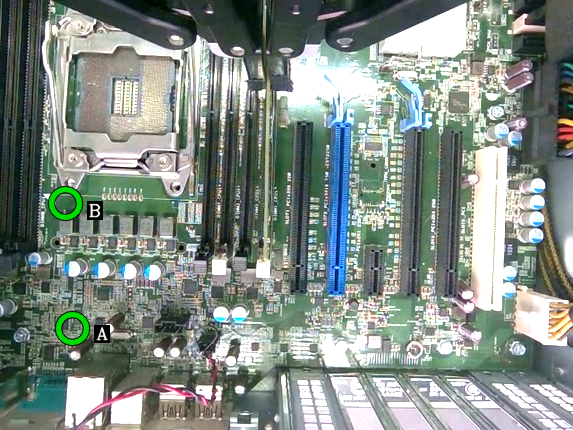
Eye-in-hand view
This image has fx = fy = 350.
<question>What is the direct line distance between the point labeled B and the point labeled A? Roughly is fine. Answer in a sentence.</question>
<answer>It comes to 7 cm.</answer>
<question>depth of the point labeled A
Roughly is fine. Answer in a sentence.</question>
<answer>The camera is 19 cm from the point labeled A.</answer>
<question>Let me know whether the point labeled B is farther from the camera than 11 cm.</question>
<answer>Yes</answer>
